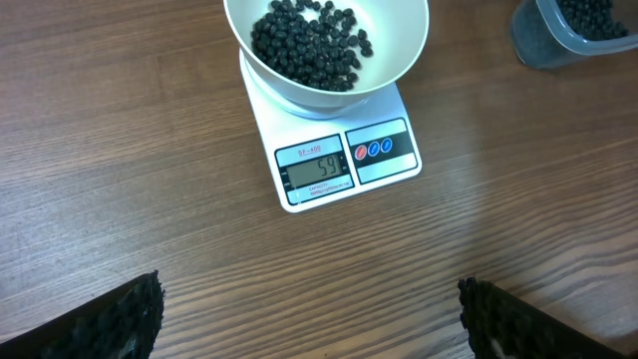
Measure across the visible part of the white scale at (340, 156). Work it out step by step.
True size ≈ 15.0 cm
Edge pixels: (261, 134), (399, 92)
Apparent size = sqrt((399 - 261)^2 + (134 - 92)^2) = 144 px
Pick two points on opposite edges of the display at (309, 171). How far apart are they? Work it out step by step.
True size ≈ 5.1 cm
Edge pixels: (289, 178), (339, 163)
Apparent size = sqrt((339 - 289)^2 + (178 - 163)^2) = 52 px
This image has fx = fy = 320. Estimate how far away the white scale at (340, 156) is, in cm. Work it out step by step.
Depth = focal length * true size / apparent size = 320 * 15.0 / 144 = 33.3 cm
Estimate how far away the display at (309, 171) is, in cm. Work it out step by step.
Depth = focal length * true size / apparent size = 320 * 5.1 / 52 = 31.4 cm
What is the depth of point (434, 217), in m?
0.346
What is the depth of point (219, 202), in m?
0.309
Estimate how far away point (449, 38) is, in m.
0.397
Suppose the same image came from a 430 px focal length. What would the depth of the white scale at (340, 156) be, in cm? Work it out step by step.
Depth = focal length * true size / apparent size = 430 * 15.0 / 144 = 44.8 cm
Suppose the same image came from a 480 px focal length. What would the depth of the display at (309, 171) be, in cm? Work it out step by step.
Depth = focal length * true size / apparent size = 480 * 5.1 / 52 = 47.1 cm
